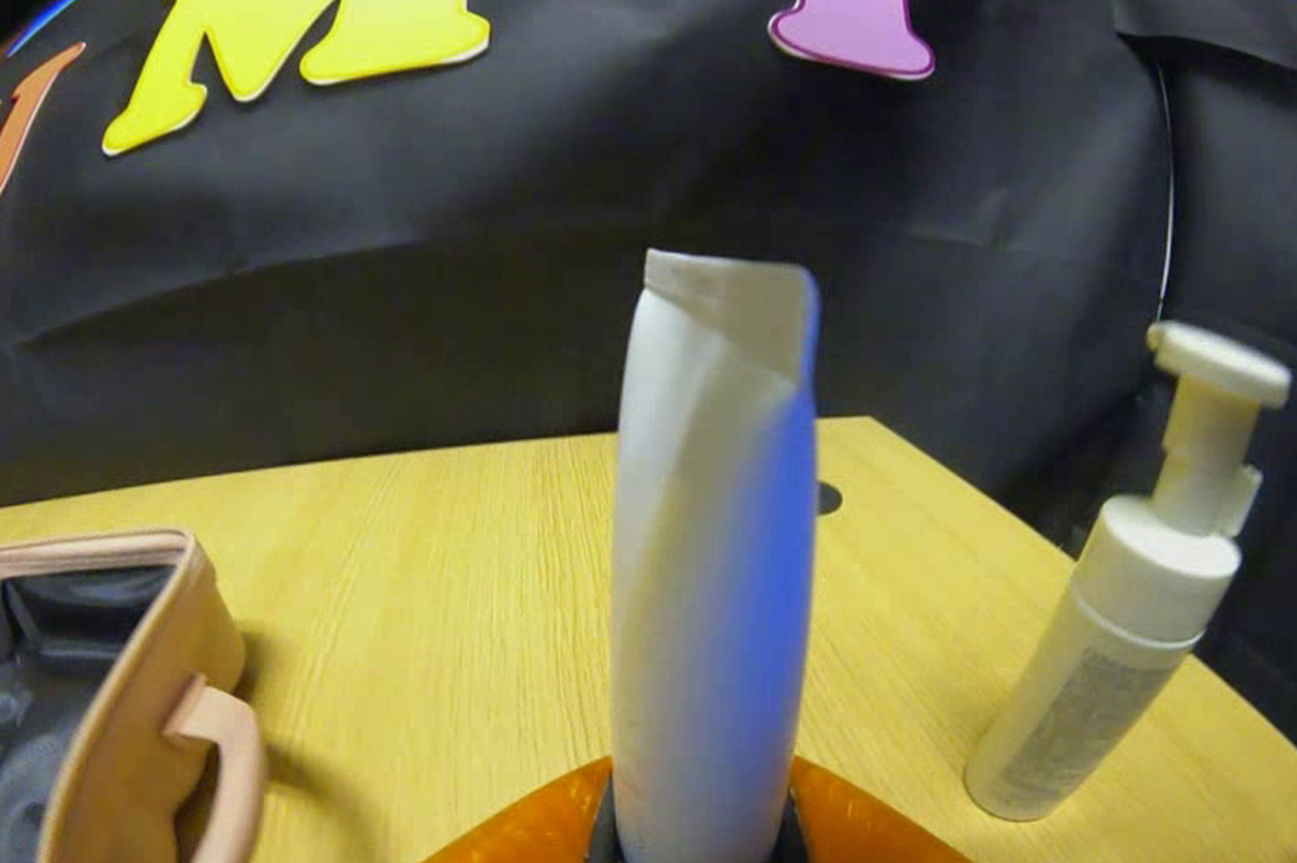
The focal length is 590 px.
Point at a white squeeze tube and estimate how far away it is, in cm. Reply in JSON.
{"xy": [715, 491], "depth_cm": 7.4}
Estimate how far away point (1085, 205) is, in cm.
41.3
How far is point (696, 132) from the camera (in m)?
0.334
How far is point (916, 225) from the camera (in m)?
0.410
